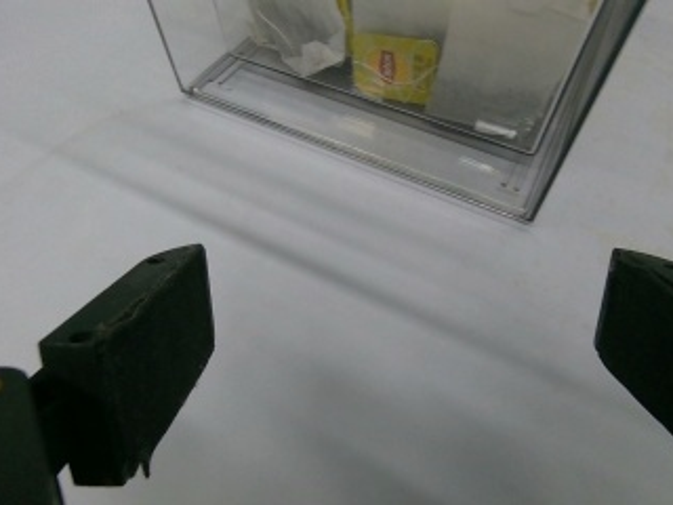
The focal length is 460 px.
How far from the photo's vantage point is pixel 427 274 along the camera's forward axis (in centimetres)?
14.8

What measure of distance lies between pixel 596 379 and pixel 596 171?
3.33 inches

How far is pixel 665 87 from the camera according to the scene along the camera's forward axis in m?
0.196

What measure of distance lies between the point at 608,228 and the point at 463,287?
0.059 m

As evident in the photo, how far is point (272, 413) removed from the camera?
4.99 inches

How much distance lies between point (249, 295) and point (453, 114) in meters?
0.100

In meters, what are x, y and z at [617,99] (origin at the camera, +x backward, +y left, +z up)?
(-0.193, -0.124, 0.067)

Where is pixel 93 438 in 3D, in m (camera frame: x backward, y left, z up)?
(-0.064, 0.033, -0.025)

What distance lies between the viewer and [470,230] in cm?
15.7

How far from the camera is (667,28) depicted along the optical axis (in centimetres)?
22.3

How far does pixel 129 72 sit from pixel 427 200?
6.01 inches

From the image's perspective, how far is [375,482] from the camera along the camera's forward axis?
0.115 metres

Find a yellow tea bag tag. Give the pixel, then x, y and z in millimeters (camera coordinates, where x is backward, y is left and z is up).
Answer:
[398,64], at (-166, -23, 69)

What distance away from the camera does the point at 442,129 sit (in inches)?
7.10

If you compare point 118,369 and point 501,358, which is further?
point 501,358

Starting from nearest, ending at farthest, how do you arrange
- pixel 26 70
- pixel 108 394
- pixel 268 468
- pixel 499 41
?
pixel 108 394
pixel 268 468
pixel 499 41
pixel 26 70

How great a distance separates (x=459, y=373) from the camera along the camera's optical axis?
130 mm

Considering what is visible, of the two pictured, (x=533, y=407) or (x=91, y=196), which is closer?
(x=533, y=407)
